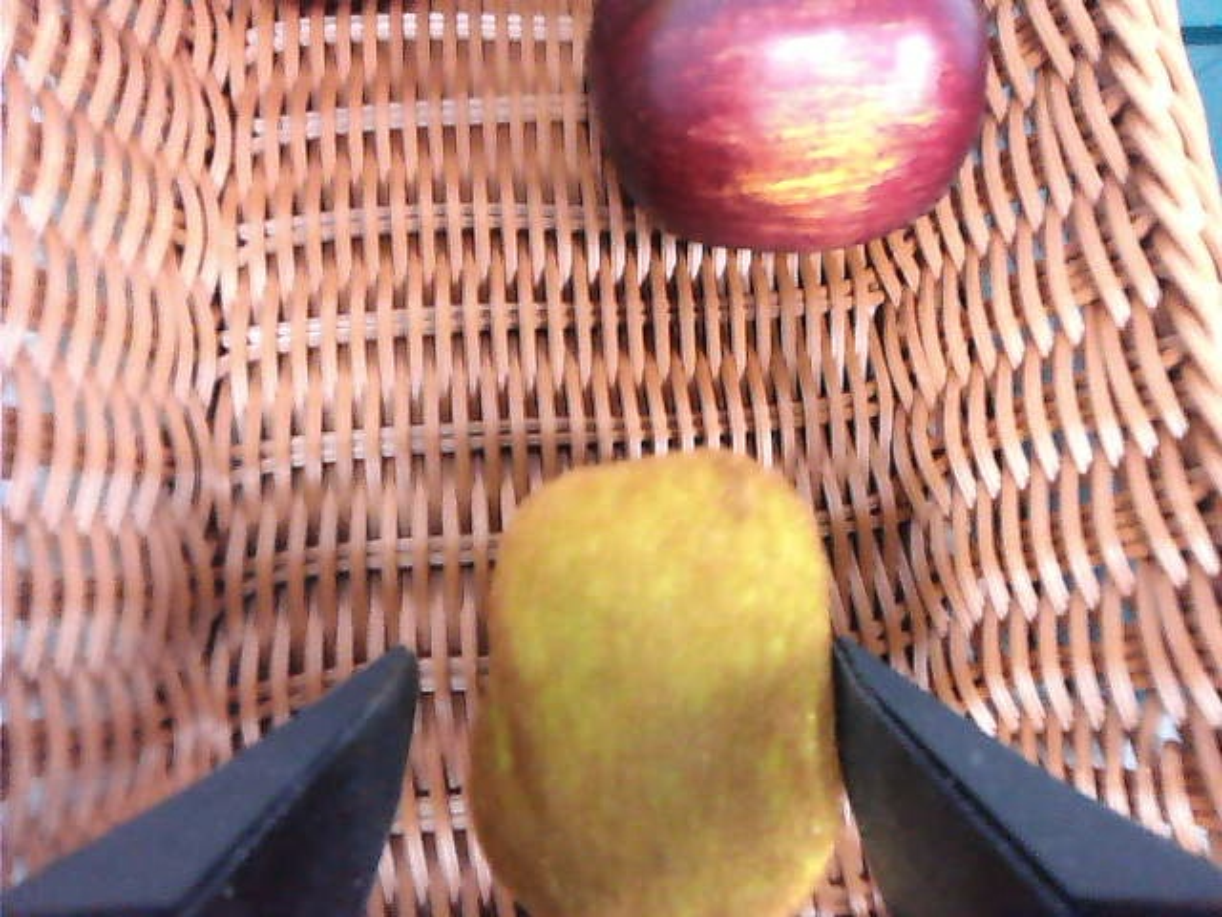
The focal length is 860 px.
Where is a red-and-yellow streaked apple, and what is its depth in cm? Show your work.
Position in the image: (793, 106)
Edges: (604, 127), (978, 127)
Size in pixels = 978 - 604 = 374 px
Actual size ≈ 6.1 cm
Depth = focal length · actual size / size in pixels = 860 · 6.1 / 374 = 14.0 cm
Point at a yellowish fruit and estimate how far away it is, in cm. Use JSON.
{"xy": [659, 688], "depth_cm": 10.9}
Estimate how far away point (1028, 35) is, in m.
0.15
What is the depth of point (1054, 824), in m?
0.08
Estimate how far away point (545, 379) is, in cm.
16.8
